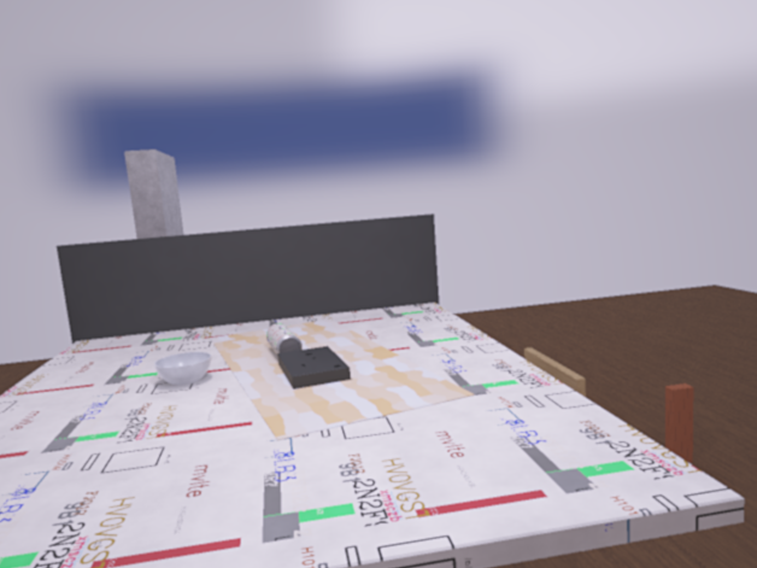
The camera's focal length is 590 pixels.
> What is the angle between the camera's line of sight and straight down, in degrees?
about 81 deg
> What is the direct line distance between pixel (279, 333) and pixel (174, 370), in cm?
about 22.9 cm
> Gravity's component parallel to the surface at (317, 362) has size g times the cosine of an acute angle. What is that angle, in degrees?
about 90 deg
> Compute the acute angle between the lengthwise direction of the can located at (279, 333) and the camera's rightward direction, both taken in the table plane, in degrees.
about 70 deg
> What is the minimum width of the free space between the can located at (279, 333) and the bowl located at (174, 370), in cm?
about 12.4 cm
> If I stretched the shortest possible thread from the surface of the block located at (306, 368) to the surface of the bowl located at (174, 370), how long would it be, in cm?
about 12.4 cm
